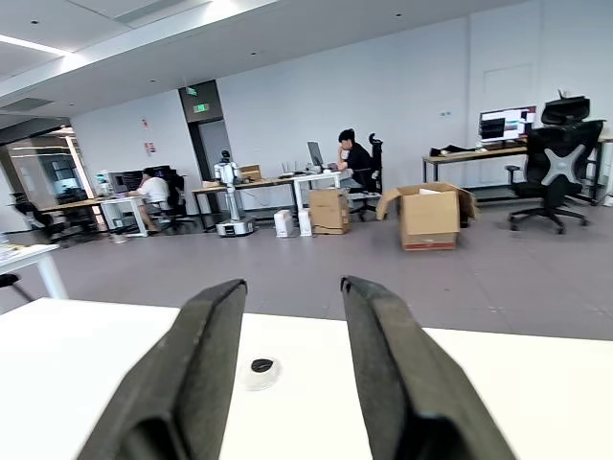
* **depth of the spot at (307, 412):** 30.8 cm
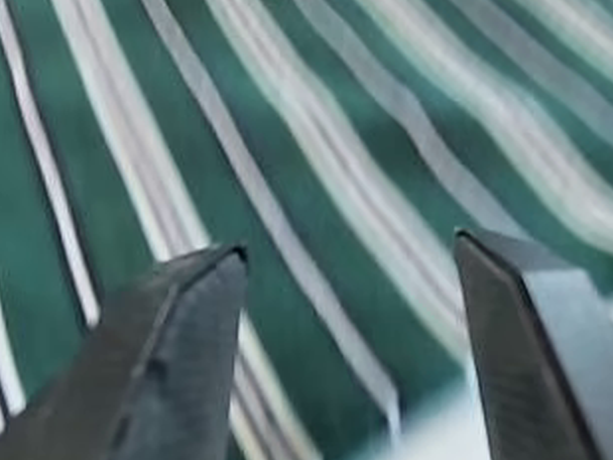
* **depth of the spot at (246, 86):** 19.6 cm
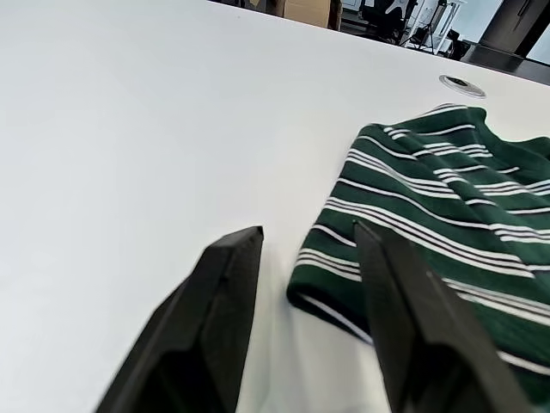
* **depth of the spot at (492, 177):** 19.1 cm
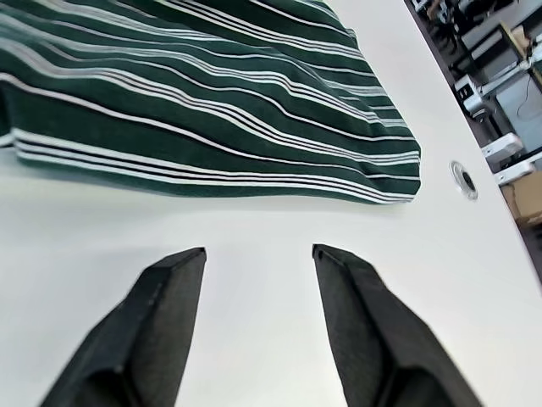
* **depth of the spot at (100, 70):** 13.9 cm
